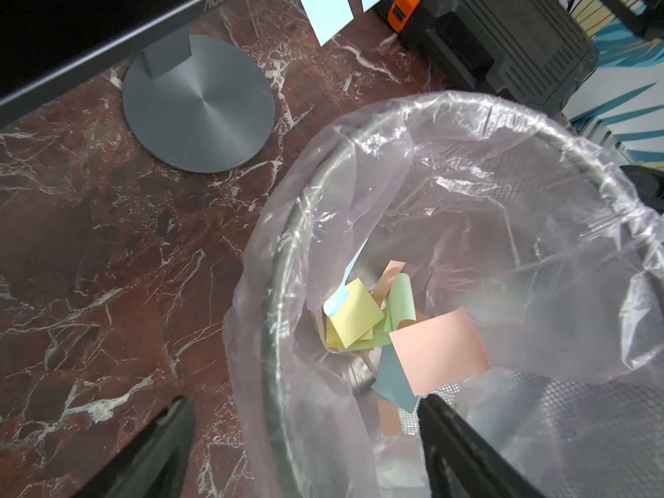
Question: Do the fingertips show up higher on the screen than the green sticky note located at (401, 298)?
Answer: No

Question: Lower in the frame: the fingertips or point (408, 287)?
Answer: The fingertips

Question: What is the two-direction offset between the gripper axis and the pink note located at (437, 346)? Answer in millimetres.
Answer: Right by 123 mm; down by 107 mm

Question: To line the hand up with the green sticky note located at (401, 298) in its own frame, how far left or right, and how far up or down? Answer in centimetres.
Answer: Right by 10.0 cm; down by 8.7 cm

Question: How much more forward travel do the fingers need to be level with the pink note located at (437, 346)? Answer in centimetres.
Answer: 13.0 cm

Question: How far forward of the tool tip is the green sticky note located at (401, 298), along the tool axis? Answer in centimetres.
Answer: 17.4 cm

